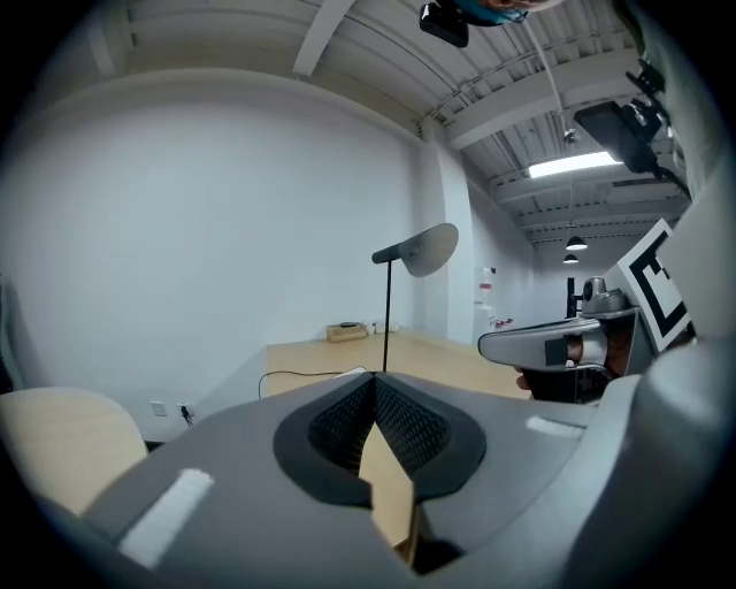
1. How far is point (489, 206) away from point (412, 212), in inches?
88.1in
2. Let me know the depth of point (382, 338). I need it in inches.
43.3in
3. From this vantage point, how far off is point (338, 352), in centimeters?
86.8cm
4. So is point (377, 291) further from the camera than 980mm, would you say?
Yes
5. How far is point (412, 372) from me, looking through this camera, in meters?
0.640m
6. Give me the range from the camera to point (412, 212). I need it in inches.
59.2in
